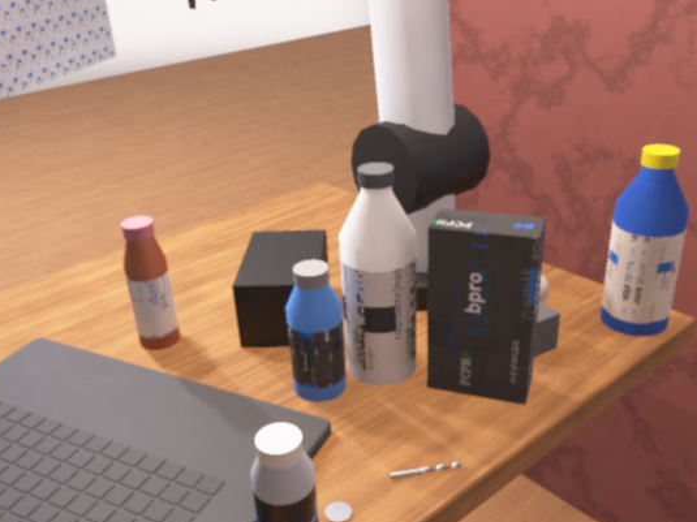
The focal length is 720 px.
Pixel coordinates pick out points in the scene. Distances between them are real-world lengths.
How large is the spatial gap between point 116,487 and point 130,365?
0.169 metres

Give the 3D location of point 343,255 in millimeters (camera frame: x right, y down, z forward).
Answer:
(-5, -4, 618)

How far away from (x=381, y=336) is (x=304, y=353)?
70 mm

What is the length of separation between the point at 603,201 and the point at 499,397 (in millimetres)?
534

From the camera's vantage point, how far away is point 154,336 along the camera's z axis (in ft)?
2.355

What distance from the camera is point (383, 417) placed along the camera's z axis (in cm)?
61.5

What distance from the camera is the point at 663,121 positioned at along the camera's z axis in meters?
0.953

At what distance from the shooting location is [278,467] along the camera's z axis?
44.9 centimetres

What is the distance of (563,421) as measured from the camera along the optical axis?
23.92 inches

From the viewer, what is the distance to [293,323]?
60.9cm

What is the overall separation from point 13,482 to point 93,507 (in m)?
0.077

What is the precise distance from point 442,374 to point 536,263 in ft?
0.456

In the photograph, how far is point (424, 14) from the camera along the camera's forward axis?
0.671m

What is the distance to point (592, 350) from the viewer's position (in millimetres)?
691

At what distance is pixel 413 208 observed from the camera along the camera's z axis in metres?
0.722

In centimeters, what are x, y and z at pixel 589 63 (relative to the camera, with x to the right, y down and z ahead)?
(33.1, -27.2, 100.5)

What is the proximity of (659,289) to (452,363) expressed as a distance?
0.722ft

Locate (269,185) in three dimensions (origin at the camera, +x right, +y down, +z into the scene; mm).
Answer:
(-323, -306, 2904)
